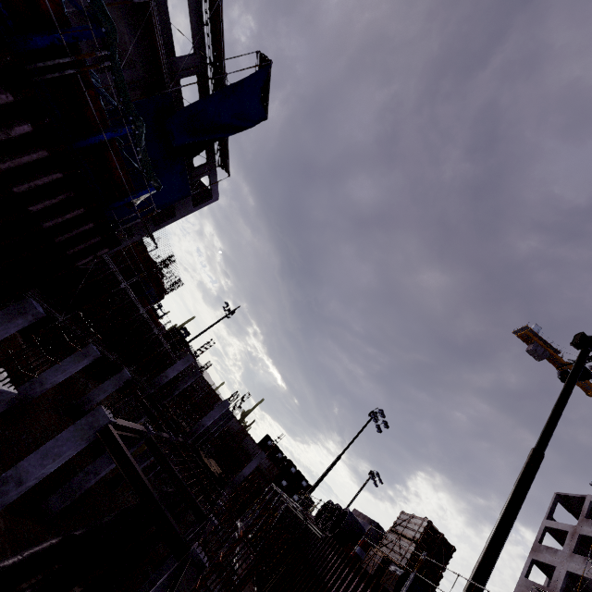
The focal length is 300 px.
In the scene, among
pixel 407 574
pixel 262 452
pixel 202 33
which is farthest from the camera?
pixel 262 452

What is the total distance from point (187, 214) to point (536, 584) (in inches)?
1999

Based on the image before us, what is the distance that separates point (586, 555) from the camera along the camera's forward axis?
32.4 metres

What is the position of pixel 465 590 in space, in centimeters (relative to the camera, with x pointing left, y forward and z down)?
(-415, 724, 720)

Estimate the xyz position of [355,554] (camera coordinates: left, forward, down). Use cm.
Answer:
(-247, 1224, 1069)

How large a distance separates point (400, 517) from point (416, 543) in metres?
2.01

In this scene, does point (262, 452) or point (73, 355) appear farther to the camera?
point (262, 452)

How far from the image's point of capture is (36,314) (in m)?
10.7

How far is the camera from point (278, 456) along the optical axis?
55.5 meters

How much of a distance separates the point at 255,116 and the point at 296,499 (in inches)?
2127

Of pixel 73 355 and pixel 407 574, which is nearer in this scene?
pixel 407 574

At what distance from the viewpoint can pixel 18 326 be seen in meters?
10.5

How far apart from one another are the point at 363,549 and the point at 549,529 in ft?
126

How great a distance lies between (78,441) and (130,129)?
29.2ft

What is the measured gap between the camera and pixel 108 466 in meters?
12.7

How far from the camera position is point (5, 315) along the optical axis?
10.2 metres

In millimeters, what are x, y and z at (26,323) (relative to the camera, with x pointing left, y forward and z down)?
(9700, 10648, 982)

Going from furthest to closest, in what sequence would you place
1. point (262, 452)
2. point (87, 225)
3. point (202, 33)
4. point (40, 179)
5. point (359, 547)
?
point (262, 452) > point (202, 33) > point (359, 547) > point (87, 225) > point (40, 179)

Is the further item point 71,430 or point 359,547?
point 359,547

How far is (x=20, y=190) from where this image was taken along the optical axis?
18.8ft

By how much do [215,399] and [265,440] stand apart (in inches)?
496

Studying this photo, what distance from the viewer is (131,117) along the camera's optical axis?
683 cm

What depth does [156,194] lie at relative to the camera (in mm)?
21984
